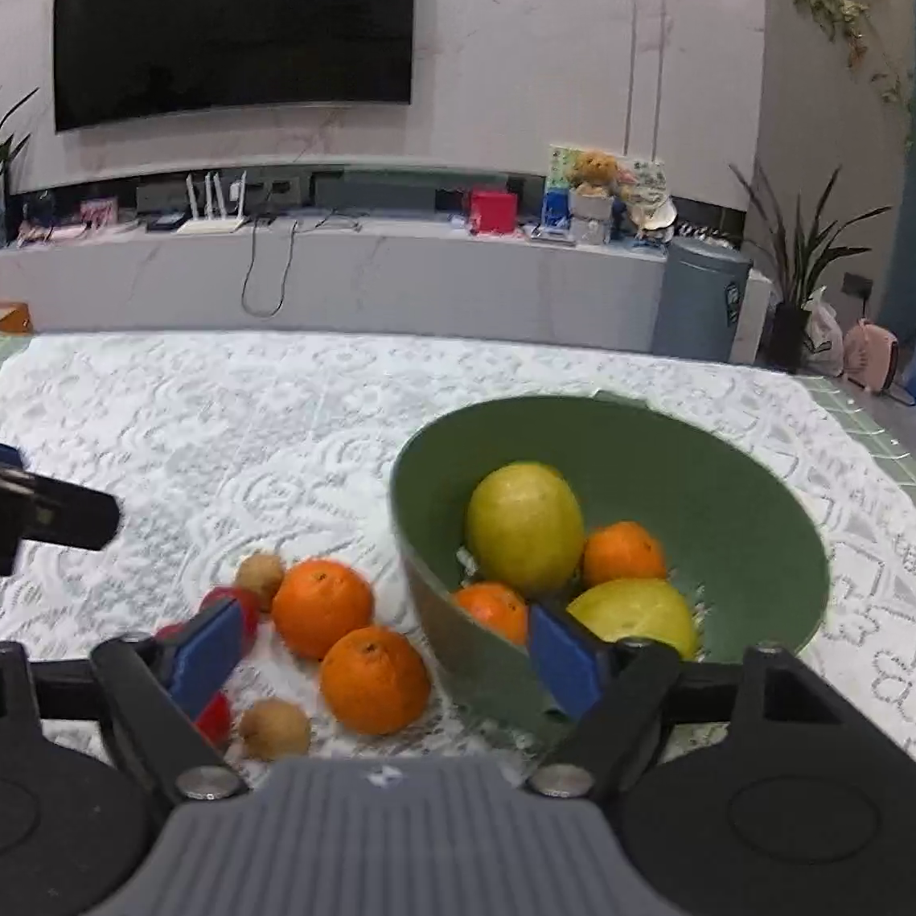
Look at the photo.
[request] Is the orange @ (375, 684) less than 83 mm wide?
[reply] Yes
[request] Across the image, toward the small brown round fruit @ (273, 728), which way does the large yellow-green fruit @ (523, 514) need to go? Left or right?
[reply] Left
[request] To place the large yellow-green fruit @ (523, 514) at the orange @ (375, 684), which direction across the image would it travel, left or right?
[reply] Left
[request] From the viewpoint of the camera, is the green bowl @ (746, 554) to the right or left of the small brown round fruit @ (273, 728)?
[reply] Right
[request] The large yellow-green fruit @ (523, 514) remains still. In the picture, must the small brown round fruit @ (273, 728) travel down or up to get to it?
[reply] Up
